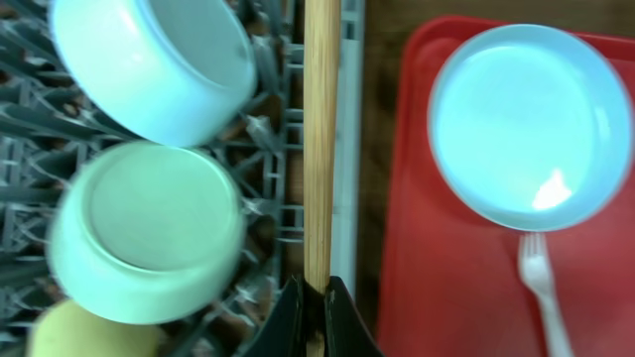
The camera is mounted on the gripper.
For this image, determine the depth of pixel [128, 233].
1. 14.2 inches
2. 6.7 inches
3. 3.1 inches
2

Depth reading at pixel [585, 223]?
1. 11.8 inches
2. 22.1 inches
3. 41.4 inches
1

Tell me the distance between the camera and pixel [614, 37].
1. 11.8 inches
2. 8.1 inches
3. 17.2 inches
1

what depth is pixel [469, 33] at
1. 25.8 inches
2. 11.9 inches
2

Between pixel [585, 223] and pixel [78, 198], how far is it?
1. 9.2 inches
2. 15.8 inches
2

How far do you reckon pixel [128, 233] is from pixel [155, 219]?
0.6 inches

Need depth of pixel [155, 219] from the camera.
1. 14.8 inches
2. 7.1 inches
2

